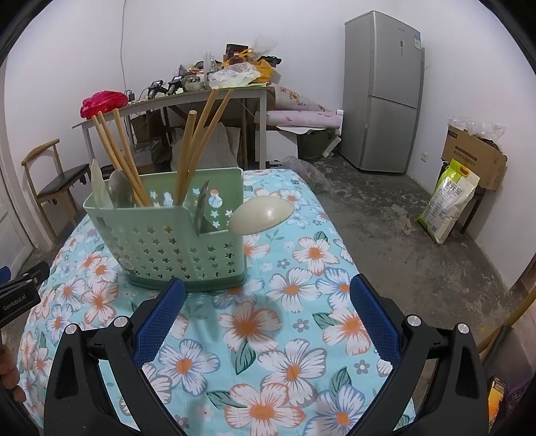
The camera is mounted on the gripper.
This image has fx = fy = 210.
From the camera, how far is the green basket at 157,246 (centimetres)?
=> 19.6 cm
Longest visible extent of the spoon at 259,214 (centimetres)?
=> 5.3 cm
For my depth test, please say which of the chopstick at 183,162 and the spoon at 259,214 is the farther object.
=> the chopstick
